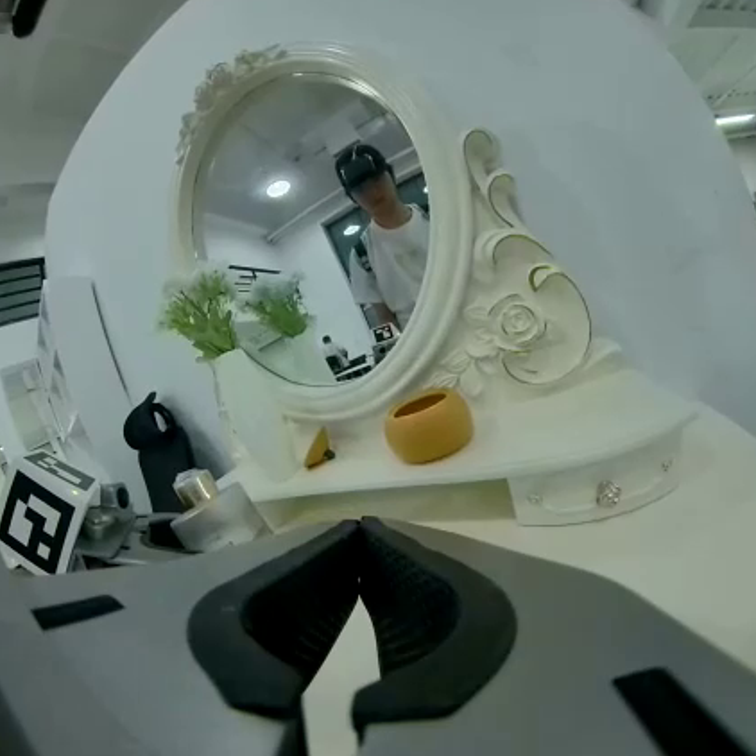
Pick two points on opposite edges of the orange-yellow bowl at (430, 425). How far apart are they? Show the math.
Actual span ≈ 9.3 cm
Edge pixels: (390, 447), (468, 408)
Apparent span = √((468 - 390)² + (447 - 408)²) = 87 px
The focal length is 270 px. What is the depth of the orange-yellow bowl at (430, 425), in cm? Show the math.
Distance = focal length × actual span / apparent span = 270 × 9.3 / 87 = 28.9 cm
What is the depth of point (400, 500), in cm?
37.2
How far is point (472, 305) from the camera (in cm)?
29.8
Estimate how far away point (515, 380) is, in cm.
30.1
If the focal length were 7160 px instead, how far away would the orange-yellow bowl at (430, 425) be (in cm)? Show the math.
Distance = focal length × actual span / apparent span = 7160 × 9.3 / 87 = 765.4 cm
